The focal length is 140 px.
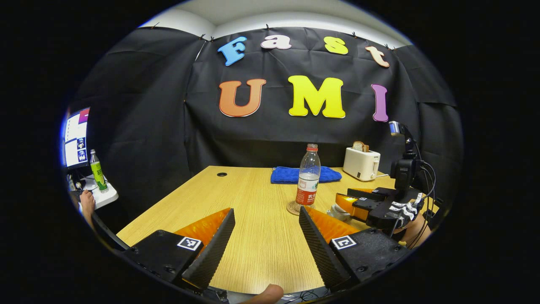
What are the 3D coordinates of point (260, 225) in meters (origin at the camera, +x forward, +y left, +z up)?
(0.290, 0.020, -0.197)

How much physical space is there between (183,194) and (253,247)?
0.340 meters

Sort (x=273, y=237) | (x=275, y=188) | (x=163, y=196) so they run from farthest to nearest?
1. (x=163, y=196)
2. (x=275, y=188)
3. (x=273, y=237)

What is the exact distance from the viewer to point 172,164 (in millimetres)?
673

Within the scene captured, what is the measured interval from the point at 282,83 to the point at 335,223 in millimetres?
819

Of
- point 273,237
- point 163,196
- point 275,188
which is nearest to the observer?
point 273,237

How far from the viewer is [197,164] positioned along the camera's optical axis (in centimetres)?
82.6

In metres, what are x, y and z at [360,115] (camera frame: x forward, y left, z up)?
(0.661, -0.560, 0.273)

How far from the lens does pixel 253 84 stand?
2.357 ft

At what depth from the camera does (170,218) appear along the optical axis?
25.5 cm

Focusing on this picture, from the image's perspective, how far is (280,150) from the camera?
75.9cm

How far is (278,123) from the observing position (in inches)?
28.84

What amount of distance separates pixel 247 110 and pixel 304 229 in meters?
0.748

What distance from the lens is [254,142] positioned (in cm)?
76.3

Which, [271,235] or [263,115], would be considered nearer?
[271,235]

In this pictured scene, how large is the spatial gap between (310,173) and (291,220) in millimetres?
148

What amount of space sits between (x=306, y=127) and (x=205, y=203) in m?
0.642

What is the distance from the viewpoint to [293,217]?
32.6cm

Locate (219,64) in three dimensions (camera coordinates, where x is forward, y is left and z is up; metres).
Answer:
(0.700, 0.350, 0.721)

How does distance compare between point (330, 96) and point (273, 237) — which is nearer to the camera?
point (273, 237)

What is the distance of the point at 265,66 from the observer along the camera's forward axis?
69.4cm

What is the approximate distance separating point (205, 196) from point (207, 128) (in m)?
0.521
